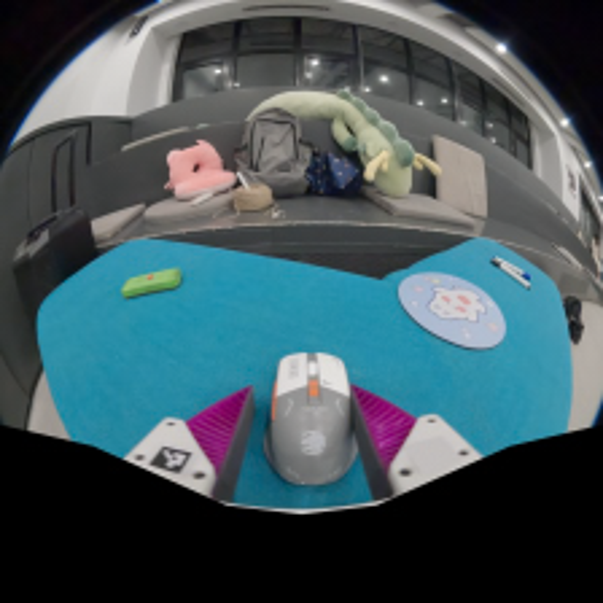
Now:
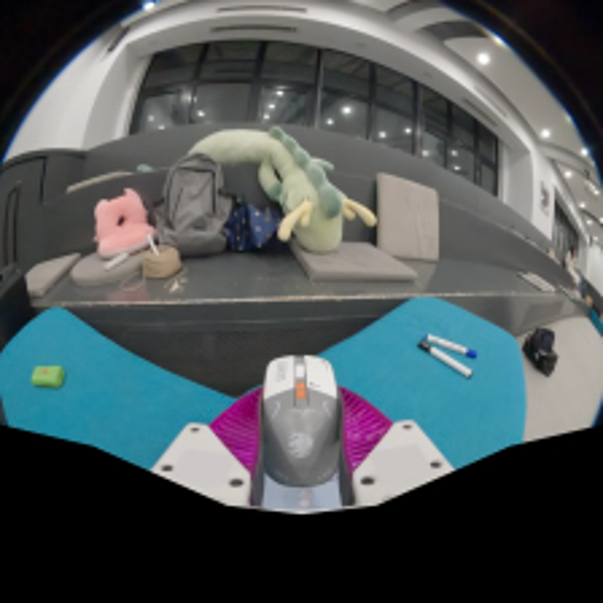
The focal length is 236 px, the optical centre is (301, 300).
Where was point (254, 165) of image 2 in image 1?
[326, 121]
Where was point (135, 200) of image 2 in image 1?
[210, 149]
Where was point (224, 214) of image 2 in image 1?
[306, 160]
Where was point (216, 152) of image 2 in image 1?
[289, 108]
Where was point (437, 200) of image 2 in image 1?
[483, 164]
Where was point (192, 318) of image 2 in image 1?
[299, 239]
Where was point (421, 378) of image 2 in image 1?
[498, 281]
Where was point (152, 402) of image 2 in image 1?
[307, 281]
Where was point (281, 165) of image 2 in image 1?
[353, 122]
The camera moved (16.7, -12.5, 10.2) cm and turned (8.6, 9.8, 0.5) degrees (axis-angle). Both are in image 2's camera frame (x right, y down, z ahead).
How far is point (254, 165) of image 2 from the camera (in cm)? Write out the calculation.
Same point in image 1: (326, 121)
Lens distortion: too large to triangulate
Estimated depth ~ 94.0 cm
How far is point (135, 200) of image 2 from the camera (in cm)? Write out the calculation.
Same point in image 1: (210, 149)
Lens distortion: too large to triangulate
Estimated depth ~ 81.4 cm
